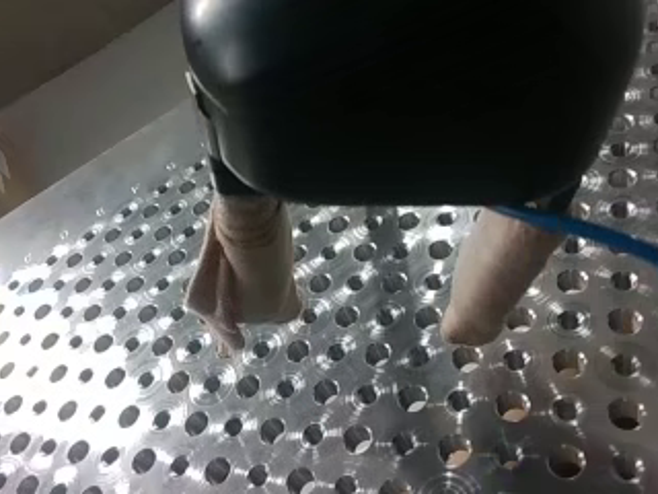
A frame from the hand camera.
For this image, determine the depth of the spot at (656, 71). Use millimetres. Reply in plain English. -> The distance from the camera to the spot at (656, 71) is 236 millimetres.
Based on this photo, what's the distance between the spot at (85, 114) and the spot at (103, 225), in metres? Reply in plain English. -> Measured in 3D, the distance from the spot at (85, 114) to the spot at (103, 225) is 1.845 metres.
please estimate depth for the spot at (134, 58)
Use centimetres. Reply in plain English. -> The depth of the spot at (134, 58) is 212.3 centimetres.
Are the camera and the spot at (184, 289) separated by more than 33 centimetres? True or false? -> False.
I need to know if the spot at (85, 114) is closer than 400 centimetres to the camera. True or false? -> True.
